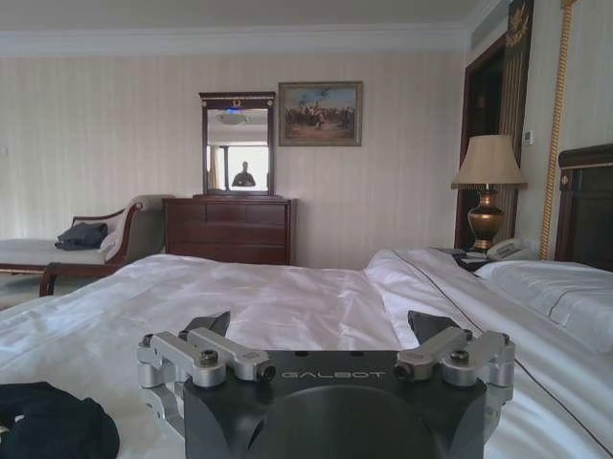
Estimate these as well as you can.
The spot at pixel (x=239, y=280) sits 1.5 m from the camera.
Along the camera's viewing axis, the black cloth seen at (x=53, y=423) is 0.5 m out.
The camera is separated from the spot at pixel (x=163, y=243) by 3.7 m.
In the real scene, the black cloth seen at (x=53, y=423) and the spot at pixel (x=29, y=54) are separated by 4.5 m, point to point.
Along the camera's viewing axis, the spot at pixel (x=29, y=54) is 3.7 m out.
